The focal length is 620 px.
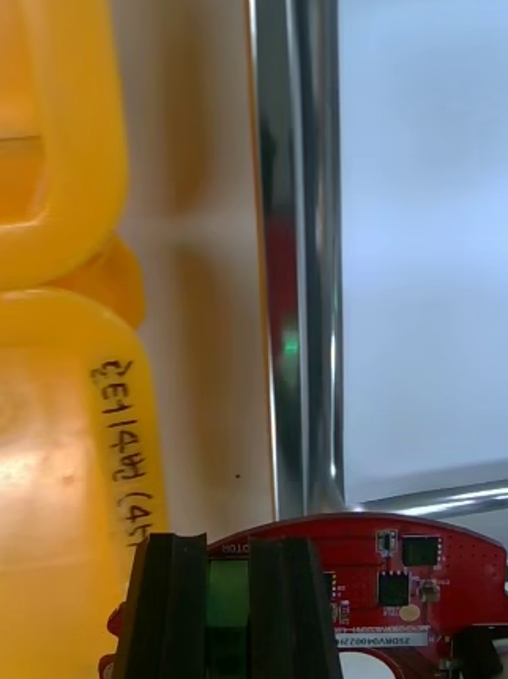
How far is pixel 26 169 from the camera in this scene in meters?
0.155

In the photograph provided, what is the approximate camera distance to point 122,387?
14.8 centimetres

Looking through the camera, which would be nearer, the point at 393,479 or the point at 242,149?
the point at 242,149

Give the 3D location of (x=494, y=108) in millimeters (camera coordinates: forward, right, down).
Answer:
(189, 76, -72)

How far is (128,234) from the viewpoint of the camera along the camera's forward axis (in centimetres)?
20.0

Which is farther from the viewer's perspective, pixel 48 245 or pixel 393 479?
pixel 393 479

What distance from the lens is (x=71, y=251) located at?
0.424ft

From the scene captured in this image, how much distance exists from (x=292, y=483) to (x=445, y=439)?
0.238 ft

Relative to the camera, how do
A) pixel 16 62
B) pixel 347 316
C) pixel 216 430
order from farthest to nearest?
pixel 216 430 → pixel 347 316 → pixel 16 62

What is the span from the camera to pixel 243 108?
183 mm

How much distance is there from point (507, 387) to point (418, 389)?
1.40 inches

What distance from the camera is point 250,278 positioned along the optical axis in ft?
0.696

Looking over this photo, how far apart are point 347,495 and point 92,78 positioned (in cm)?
19.8

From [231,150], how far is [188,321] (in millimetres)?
62

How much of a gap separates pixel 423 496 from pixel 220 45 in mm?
192

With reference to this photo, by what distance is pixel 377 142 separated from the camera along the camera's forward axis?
19.0 centimetres

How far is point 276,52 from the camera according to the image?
0.147 m

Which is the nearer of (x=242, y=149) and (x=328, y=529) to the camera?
(x=328, y=529)

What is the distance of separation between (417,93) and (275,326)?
3.28 inches

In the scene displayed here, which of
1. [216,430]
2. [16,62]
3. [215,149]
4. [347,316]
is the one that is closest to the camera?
[16,62]

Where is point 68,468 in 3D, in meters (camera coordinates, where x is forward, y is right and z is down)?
(0.241, -0.071, 0.049)

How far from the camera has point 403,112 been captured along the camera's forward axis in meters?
0.186

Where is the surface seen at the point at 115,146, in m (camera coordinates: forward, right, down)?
(0.119, -0.028, -0.038)
